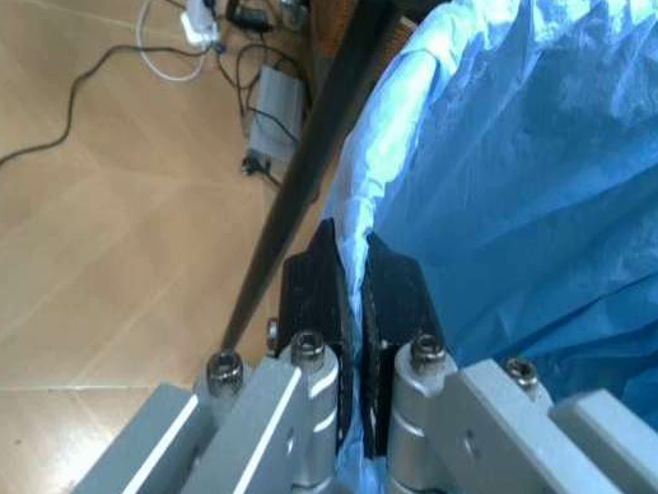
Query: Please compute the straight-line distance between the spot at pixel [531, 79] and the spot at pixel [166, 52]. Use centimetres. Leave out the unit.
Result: 118.5
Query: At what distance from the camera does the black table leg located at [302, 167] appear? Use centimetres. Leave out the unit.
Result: 52.1
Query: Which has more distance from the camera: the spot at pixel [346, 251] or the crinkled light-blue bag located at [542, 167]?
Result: crinkled light-blue bag located at [542, 167]
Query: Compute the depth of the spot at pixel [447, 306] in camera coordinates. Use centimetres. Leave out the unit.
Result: 25.3
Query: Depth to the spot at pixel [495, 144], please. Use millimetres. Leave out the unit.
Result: 194
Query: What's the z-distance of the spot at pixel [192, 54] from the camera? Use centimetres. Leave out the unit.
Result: 119.5
